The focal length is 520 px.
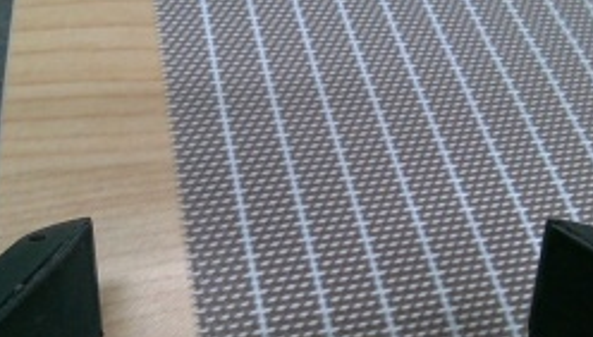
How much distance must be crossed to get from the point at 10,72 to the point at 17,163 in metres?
0.026

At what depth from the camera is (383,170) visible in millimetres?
125

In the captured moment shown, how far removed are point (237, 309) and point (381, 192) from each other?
0.141 ft

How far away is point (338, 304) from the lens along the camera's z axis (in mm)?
106

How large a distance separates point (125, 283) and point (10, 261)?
0.034 meters

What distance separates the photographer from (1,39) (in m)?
0.992

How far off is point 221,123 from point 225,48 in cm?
2.4

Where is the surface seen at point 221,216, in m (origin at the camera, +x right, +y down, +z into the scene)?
(-0.017, 0.011, 0.113)

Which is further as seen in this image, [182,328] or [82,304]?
[182,328]

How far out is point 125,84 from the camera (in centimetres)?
12.9

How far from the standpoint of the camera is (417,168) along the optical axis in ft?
0.413

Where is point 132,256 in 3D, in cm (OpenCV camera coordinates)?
(-3.4, 1.9, 10.6)

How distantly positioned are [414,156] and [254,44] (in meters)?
0.051

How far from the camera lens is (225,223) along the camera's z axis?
0.112 m

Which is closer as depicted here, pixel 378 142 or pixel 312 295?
pixel 312 295

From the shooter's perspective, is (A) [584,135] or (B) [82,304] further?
(A) [584,135]

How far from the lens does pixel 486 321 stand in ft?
0.354

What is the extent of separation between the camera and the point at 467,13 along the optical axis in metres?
0.157

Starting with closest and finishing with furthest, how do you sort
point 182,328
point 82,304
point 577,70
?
point 82,304 → point 182,328 → point 577,70

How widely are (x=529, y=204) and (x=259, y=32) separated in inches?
3.19

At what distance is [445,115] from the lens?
13.6 cm

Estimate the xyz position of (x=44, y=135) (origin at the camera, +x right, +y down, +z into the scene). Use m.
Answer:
(-0.059, -0.008, 0.118)

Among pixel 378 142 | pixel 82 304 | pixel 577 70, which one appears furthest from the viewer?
pixel 577 70
